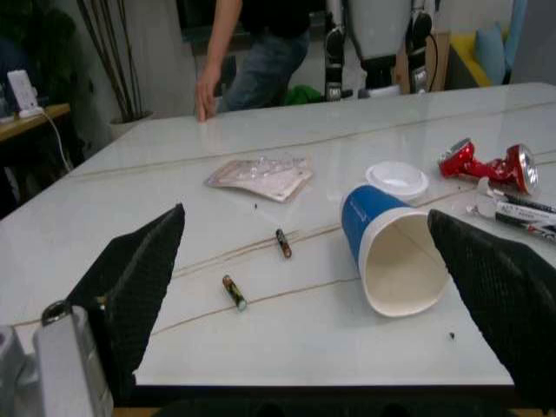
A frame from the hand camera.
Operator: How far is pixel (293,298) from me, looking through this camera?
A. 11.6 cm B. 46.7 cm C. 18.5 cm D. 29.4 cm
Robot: D
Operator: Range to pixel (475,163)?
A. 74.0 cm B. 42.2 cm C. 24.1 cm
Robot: B
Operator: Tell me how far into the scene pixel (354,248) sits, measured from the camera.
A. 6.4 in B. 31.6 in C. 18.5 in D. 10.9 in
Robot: D
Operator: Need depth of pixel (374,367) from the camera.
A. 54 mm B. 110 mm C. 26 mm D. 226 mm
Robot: D
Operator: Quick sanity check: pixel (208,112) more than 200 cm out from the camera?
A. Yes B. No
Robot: B
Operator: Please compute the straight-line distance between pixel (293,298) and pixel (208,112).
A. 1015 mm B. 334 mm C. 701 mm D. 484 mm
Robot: C
